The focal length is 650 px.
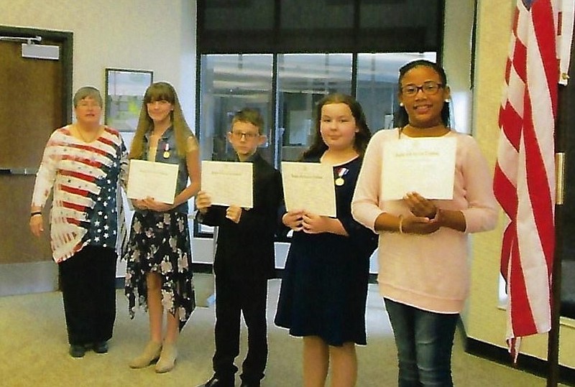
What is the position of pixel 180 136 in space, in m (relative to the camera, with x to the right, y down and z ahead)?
(-0.52, -0.28, 3.21)

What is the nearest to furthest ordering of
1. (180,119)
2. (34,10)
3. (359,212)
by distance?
(359,212) → (180,119) → (34,10)

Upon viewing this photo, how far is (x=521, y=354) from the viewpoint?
139 inches

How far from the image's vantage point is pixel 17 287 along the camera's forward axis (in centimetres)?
507

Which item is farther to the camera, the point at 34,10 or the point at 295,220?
the point at 34,10

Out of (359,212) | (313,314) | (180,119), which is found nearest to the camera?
(359,212)

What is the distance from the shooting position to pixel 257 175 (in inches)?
110

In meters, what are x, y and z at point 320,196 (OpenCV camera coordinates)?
(0.12, 0.01, 2.32)

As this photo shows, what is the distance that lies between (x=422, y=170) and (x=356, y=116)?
1.99ft

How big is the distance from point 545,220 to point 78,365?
2547 mm

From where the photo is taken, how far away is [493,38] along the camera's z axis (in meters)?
3.65

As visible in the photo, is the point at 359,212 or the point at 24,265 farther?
the point at 24,265

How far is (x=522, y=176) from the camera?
6.14ft

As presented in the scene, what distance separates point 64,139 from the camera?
3527 mm

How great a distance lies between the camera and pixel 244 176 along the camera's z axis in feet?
8.79

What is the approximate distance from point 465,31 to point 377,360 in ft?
9.90

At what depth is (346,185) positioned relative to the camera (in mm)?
2371

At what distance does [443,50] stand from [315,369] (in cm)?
371

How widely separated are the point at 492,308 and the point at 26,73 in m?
3.77

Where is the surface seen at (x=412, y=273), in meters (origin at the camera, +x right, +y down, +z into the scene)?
(0.37, 0.24, 1.95)

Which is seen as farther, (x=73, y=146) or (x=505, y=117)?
(x=73, y=146)

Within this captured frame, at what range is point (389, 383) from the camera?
325 cm

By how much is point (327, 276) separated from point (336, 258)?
0.07 metres
